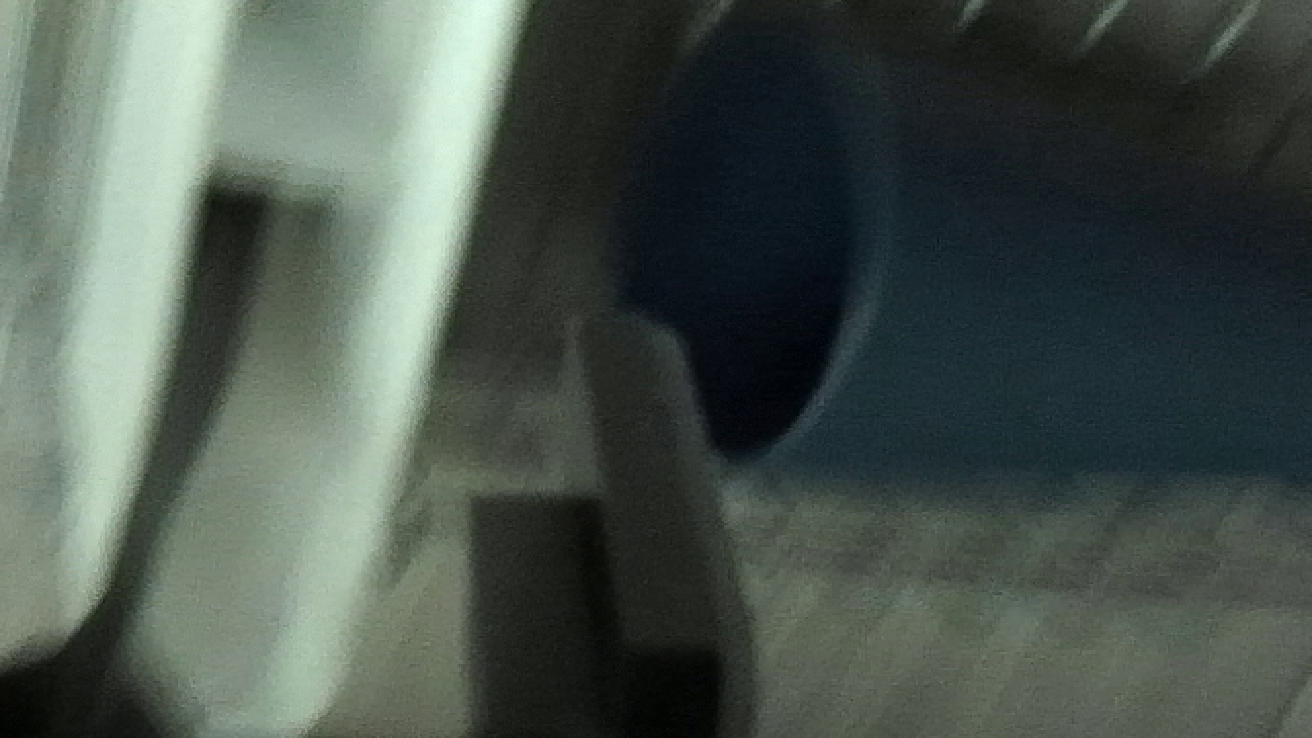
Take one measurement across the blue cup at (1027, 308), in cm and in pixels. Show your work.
Real size: about 6.8 cm
Opposite edges: (964, 486), (1093, 127)
Apparent size = sqrt((1093 - 964)^2 + (486 - 127)^2) = 381 px
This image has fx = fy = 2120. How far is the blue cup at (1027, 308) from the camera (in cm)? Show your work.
Distance from the camera = focal length * real size / apparent size = 2120 * 6.8 / 381 = 37.8 cm
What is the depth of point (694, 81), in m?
0.403
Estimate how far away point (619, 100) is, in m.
0.426
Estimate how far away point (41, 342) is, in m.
0.425
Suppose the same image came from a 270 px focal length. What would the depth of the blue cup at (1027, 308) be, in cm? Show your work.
Distance from the camera = focal length * real size / apparent size = 270 * 6.8 / 381 = 4.8 cm
